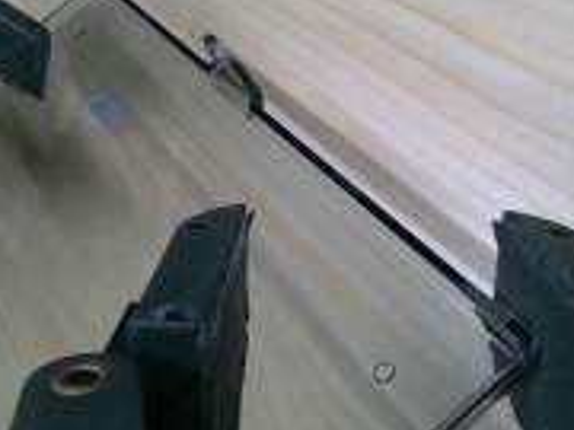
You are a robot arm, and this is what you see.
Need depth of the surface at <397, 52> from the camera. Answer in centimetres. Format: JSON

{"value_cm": 21.5}

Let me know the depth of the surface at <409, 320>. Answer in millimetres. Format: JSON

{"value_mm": 152}

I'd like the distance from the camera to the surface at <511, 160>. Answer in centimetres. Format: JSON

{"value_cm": 16.9}

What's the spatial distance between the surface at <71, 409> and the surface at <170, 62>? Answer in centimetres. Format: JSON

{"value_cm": 22.1}

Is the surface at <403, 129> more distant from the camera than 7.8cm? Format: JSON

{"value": true}

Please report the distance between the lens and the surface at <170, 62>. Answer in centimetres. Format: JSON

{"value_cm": 26.8}

